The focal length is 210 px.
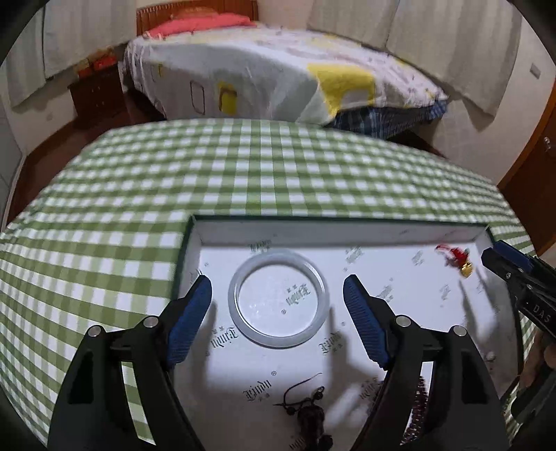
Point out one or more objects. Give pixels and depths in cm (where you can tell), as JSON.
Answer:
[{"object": "dark nightstand", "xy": [97, 90]}, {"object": "pink pillow", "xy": [201, 24]}, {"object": "green-and-white checked tablecloth", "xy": [263, 173], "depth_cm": 24.2}, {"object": "white blanket", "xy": [271, 72], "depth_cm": 32.3}]

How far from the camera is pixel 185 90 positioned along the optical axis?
0.580 m

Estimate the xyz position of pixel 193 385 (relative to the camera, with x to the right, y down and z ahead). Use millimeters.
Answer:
(-54, 103, 100)

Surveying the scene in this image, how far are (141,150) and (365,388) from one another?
373 mm

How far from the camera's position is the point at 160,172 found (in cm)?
22.9

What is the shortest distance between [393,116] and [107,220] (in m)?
0.777

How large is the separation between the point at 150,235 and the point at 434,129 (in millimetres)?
1792

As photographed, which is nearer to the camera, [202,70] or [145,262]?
[145,262]

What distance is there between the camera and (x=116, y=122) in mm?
1174

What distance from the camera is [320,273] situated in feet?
0.517

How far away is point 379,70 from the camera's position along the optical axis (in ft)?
1.737

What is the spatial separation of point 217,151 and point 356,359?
269 millimetres

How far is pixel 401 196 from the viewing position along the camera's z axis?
0.802 ft

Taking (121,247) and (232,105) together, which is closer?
(121,247)

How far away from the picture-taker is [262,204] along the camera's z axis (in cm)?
20.8

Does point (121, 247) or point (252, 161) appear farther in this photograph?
point (252, 161)

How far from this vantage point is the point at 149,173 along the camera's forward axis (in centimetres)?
22.7

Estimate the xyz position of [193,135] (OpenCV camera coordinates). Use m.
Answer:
(-0.124, -0.130, 0.279)
